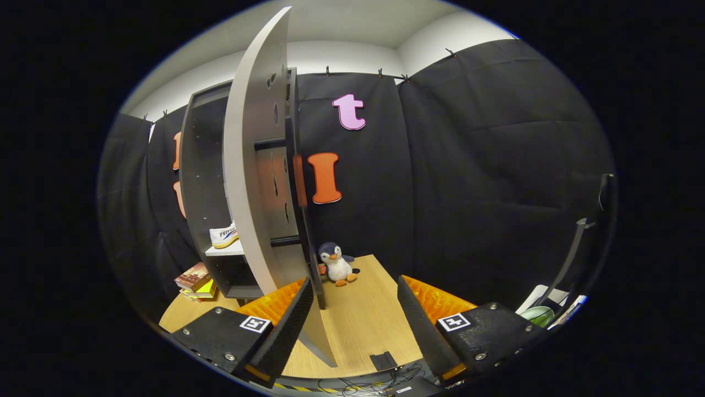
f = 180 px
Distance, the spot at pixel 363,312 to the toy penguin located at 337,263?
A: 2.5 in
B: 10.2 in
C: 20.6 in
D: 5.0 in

B

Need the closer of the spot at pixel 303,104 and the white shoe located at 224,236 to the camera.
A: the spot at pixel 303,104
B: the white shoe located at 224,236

B

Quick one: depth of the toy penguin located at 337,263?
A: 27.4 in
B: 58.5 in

A

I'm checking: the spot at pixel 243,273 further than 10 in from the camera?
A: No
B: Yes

B

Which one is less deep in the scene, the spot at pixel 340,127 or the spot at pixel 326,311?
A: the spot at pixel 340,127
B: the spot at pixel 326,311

B

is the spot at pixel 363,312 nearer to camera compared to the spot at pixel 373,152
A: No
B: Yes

B

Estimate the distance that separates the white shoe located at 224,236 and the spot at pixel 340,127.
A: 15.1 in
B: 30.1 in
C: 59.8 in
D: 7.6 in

B

